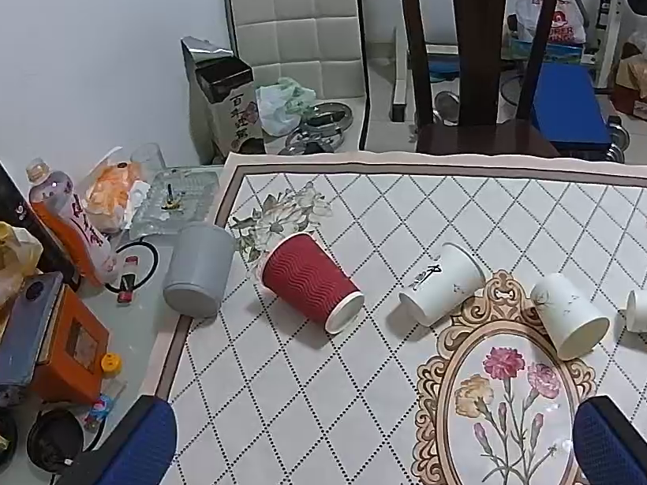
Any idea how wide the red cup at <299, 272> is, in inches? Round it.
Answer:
3 in or so.
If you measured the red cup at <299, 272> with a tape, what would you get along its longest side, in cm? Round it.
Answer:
Estimated 12 cm.
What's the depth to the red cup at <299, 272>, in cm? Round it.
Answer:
That's 56 cm.
